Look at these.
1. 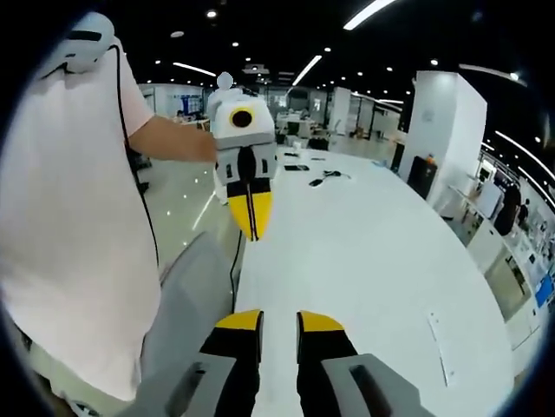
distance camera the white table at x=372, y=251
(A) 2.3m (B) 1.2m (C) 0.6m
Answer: C
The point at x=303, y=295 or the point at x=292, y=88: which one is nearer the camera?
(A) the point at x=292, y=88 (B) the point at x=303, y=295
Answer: B
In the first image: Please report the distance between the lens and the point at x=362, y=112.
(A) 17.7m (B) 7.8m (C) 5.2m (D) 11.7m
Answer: C
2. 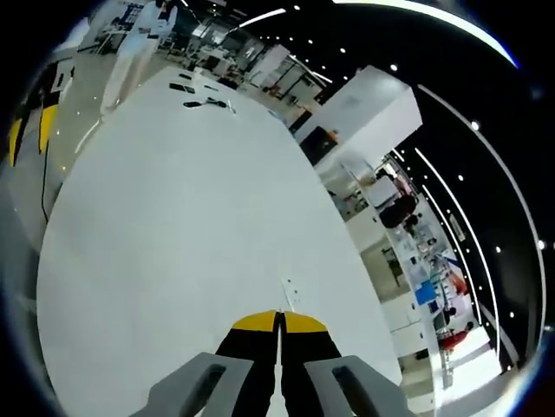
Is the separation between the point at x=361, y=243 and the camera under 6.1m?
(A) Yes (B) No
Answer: A
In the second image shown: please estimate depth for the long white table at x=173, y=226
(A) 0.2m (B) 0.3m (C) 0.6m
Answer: B
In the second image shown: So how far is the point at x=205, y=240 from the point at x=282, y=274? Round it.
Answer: 0.2m
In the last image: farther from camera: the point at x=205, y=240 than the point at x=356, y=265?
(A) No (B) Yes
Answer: A
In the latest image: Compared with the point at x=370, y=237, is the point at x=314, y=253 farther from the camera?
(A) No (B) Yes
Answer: A
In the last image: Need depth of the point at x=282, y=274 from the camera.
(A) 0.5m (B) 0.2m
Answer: A
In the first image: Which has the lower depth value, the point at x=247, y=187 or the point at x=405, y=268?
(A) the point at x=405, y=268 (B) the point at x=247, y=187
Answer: B
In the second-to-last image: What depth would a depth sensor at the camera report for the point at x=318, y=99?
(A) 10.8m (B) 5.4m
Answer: B
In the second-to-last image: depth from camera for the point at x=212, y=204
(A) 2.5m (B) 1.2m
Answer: A
